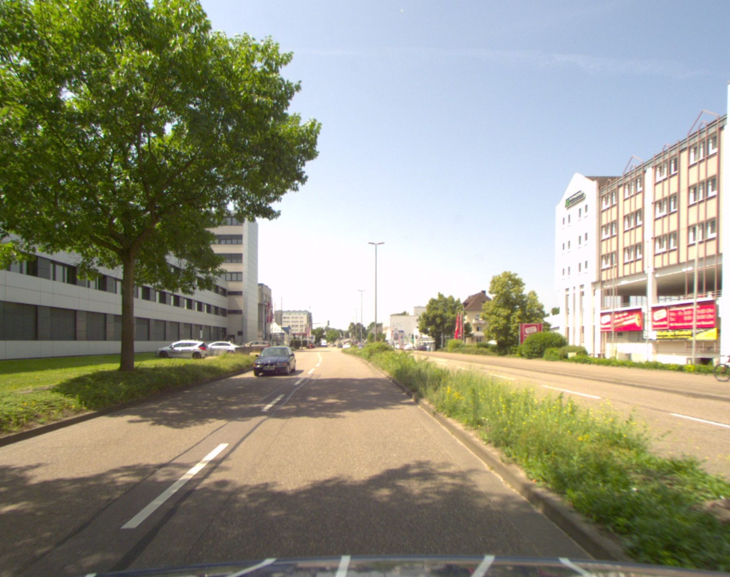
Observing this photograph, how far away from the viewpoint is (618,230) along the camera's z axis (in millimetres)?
41370

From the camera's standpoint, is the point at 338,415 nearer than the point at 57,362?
Yes

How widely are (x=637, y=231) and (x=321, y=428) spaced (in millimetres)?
39940

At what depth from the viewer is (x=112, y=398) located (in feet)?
31.8

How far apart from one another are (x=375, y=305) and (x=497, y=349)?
60.1 ft

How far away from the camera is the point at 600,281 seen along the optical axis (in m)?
43.6

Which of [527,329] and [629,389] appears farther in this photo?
[527,329]

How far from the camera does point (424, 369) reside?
49.4 ft

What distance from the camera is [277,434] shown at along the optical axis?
7391 millimetres

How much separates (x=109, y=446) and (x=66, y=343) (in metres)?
27.1

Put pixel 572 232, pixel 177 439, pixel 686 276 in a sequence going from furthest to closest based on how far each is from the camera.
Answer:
pixel 572 232 > pixel 686 276 > pixel 177 439

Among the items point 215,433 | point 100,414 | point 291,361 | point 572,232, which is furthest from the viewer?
point 572,232

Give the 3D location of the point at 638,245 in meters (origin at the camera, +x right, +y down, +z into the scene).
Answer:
(23.50, -3.46, 38.74)

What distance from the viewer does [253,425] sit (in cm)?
826

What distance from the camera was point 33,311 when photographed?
2570cm

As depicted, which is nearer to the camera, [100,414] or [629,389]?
[100,414]

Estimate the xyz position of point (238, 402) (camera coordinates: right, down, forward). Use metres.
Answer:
(-3.61, 3.22, 11.57)

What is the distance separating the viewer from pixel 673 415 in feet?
33.4

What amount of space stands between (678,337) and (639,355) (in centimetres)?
479

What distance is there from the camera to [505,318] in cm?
4424

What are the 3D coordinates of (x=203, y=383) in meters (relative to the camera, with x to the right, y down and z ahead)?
(-6.27, 3.64, 15.77)

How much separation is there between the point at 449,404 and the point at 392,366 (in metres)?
11.8

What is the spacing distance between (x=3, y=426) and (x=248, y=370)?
635 inches
